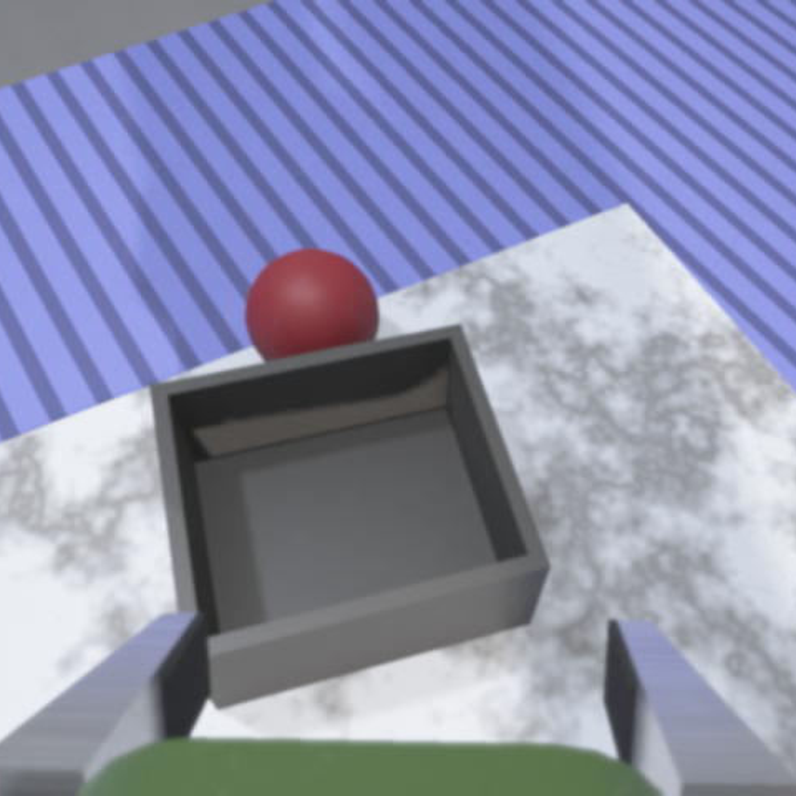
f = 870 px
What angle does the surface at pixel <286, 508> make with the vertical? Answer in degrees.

90

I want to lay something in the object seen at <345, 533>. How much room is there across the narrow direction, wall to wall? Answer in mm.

70

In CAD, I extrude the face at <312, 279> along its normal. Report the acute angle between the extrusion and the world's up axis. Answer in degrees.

9

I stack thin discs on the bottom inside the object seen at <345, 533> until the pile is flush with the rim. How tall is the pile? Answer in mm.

38

